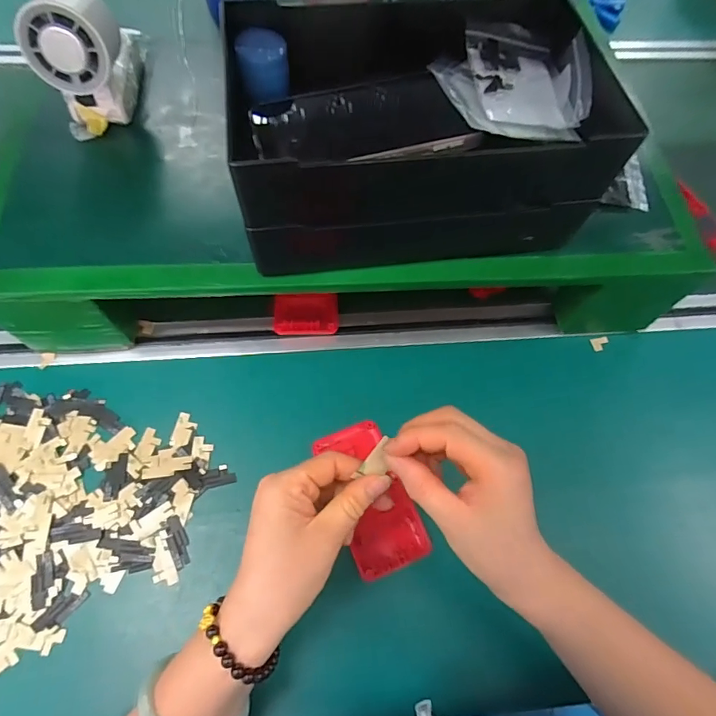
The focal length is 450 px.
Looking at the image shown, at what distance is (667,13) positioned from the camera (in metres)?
0.88

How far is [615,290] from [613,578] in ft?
3.10

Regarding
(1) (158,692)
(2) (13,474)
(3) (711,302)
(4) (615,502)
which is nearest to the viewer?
(1) (158,692)

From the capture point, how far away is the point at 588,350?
3.175 ft

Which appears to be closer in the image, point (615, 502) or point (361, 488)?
point (361, 488)

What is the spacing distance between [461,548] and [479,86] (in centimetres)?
31.1

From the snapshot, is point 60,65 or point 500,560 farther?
point 60,65

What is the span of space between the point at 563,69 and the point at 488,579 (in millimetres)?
367

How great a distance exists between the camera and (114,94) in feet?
1.27

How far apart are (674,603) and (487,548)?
1.00 meters

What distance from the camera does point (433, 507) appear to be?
0.26 meters

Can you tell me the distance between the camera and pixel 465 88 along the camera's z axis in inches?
12.63

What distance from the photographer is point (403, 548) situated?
363mm

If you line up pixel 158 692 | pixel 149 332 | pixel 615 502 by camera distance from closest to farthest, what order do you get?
pixel 158 692 → pixel 149 332 → pixel 615 502

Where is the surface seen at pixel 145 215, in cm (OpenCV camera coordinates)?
(-18.1, -12.2, 38.4)

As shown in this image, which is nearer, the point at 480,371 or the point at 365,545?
the point at 365,545

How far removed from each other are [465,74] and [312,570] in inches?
13.77

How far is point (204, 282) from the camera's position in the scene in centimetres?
34.1

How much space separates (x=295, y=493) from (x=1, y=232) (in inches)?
12.38

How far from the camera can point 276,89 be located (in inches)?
13.34

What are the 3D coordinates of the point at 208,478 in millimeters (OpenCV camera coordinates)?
(-128, 103, 387)

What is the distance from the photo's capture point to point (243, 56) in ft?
1.05

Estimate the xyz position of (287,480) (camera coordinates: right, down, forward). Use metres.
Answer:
(-0.041, 0.071, 0.260)
